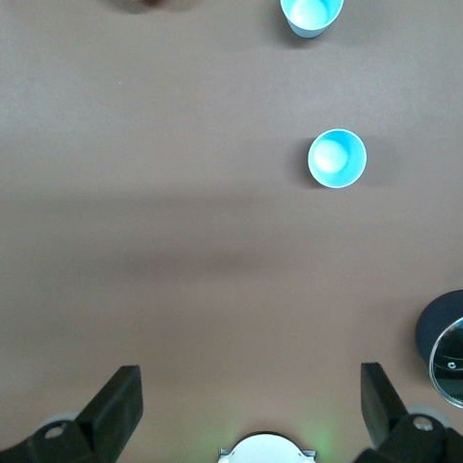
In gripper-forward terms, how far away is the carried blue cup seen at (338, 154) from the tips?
0.407 meters from the fingertips.
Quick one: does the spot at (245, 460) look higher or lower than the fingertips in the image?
The spot at (245, 460) is lower in the image.
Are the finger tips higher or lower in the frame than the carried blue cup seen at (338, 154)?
The finger tips are lower in the frame.
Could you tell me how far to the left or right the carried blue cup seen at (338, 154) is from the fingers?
My estimate is 0.105 meters right.
